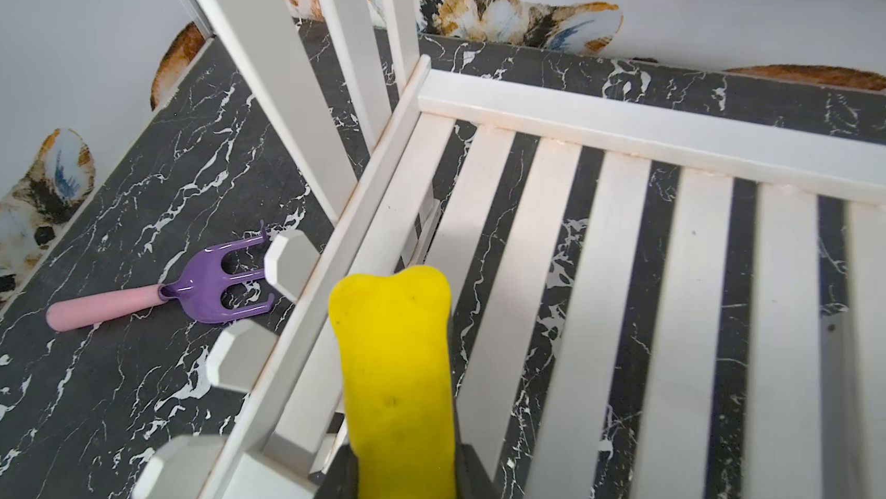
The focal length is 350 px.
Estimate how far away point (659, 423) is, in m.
0.12
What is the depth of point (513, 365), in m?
0.14
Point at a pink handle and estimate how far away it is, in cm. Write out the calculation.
Position in the image: (85, 311)
Edges: (46, 320), (158, 295)
Size in the image = √((158 − 46)² + (320 − 295)²) = 115 px
True size ≈ 10.2 cm
Distance from the camera = focal length × true size / size in the image = 350 × 10.2 / 115 = 31.0 cm
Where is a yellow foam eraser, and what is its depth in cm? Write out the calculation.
Position in the image: (408, 404)
Edges: (347, 423), (453, 417)
Size in the image = √((453 − 347)² + (423 − 417)²) = 106 px
True size ≈ 2.6 cm
Distance from the camera = focal length × true size / size in the image = 350 × 2.6 / 106 = 8.6 cm
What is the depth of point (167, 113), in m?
0.44
